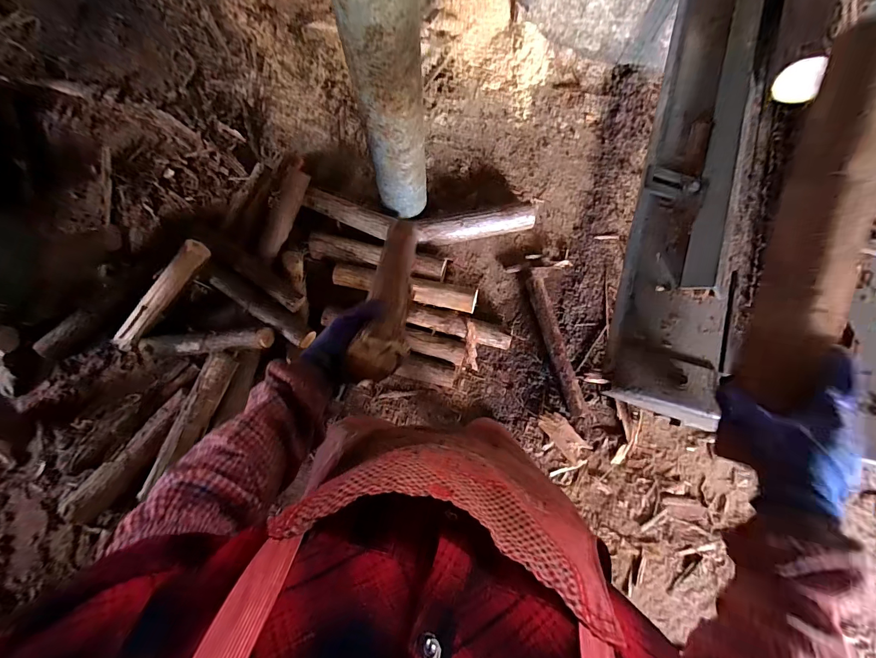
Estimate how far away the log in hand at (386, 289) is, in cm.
62.3
